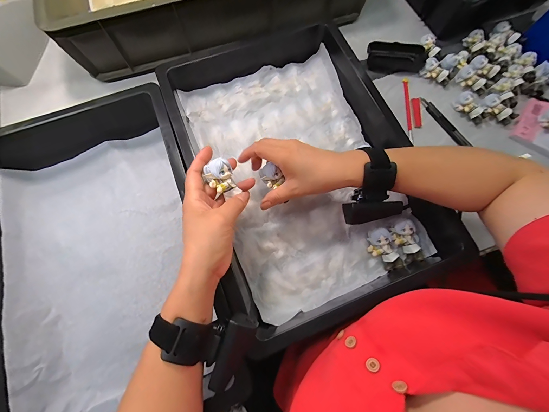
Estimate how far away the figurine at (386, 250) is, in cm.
37.0
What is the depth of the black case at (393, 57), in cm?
51.3
